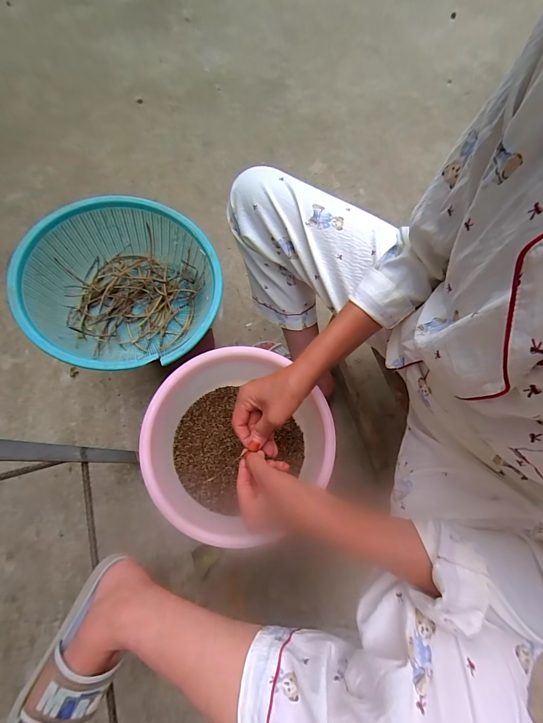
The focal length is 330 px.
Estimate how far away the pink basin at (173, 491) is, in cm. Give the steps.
Edge pixels: (236, 346), (236, 549)
True size ≈ 32.5 cm
Size in the image = 549 − 346 = 203 px
Depth = focal length × true size ÷ size in the image = 330 × 32.5 ÷ 203 = 52.8 cm
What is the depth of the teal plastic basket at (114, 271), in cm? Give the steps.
Edge pixels: (5, 283), (223, 283)
True size ≈ 40.5 cm
Size in the image = 223 − 5 = 218 px
Depth = focal length × true size ÷ size in the image = 330 × 40.5 ÷ 218 = 61.3 cm
